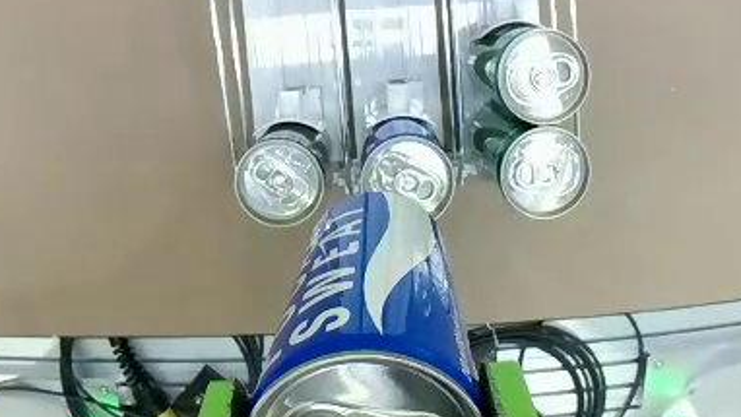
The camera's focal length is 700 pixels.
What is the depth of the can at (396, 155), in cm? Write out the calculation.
Actual size ≈ 5.2 cm
Edges: (366, 144), (453, 177)
Size in pixels = sqrt((453 - 366)^2 + (177 - 144)^2) = 93 px
Depth = focal length * actual size / size in pixels = 700 * 5.2 / 93 = 39.1 cm
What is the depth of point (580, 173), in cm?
37.0
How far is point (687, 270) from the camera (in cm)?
52.0
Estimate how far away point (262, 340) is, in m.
0.704
